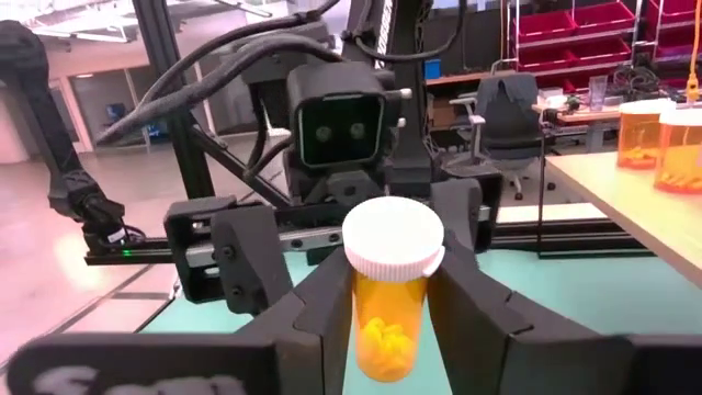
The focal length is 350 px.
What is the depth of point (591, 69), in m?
3.49
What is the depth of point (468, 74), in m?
3.68
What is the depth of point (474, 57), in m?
3.76
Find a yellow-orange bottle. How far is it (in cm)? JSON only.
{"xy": [393, 228], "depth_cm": 9.3}
